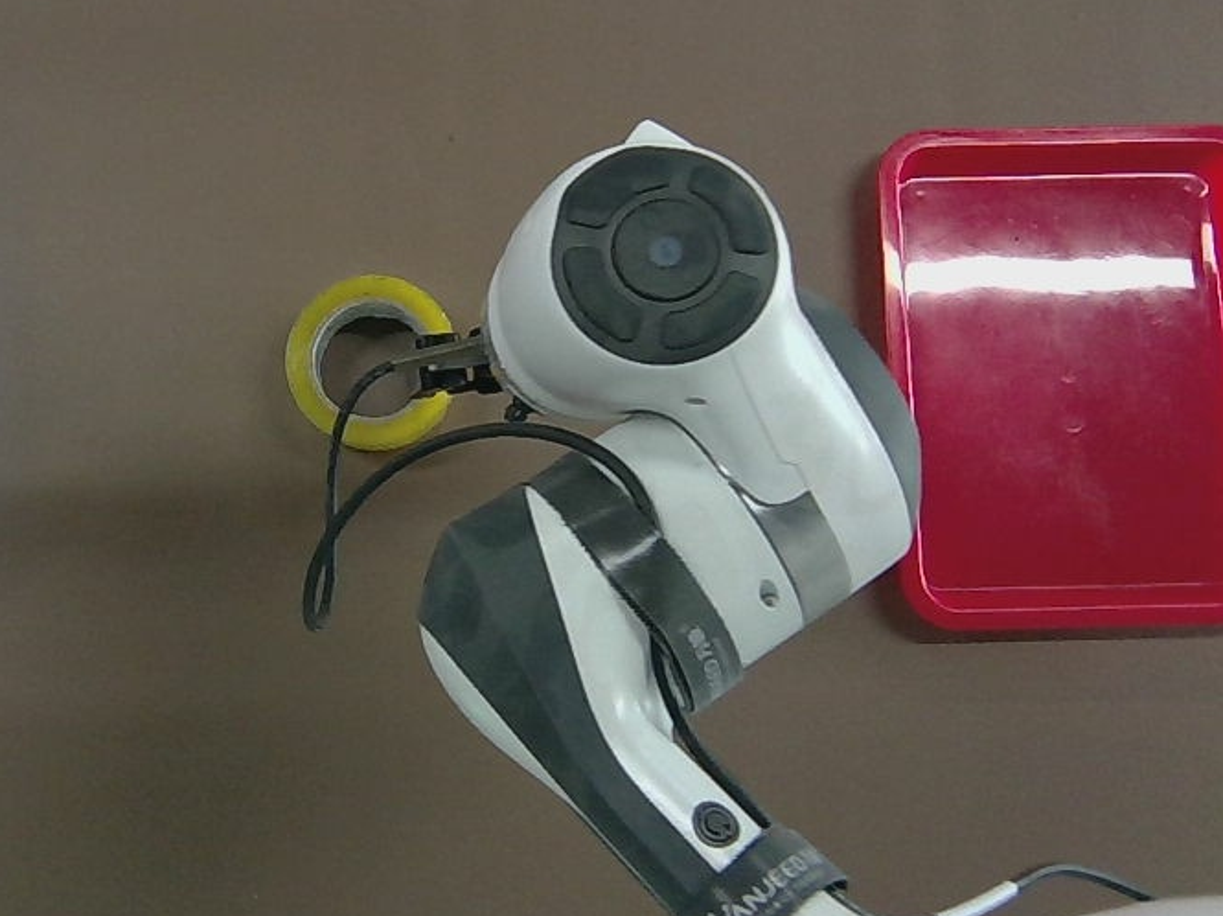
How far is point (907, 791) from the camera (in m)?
0.835
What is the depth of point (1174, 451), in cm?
84.8
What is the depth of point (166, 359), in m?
0.864
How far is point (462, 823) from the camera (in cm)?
82.5
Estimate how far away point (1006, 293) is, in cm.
85.7
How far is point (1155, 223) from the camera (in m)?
0.871
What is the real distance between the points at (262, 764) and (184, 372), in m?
0.268
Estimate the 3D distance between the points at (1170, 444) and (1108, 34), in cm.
29.0
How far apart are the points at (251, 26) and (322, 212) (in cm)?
14.2
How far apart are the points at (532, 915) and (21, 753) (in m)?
0.353
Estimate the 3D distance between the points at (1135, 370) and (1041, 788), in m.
0.286
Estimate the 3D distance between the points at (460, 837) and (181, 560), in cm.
26.0
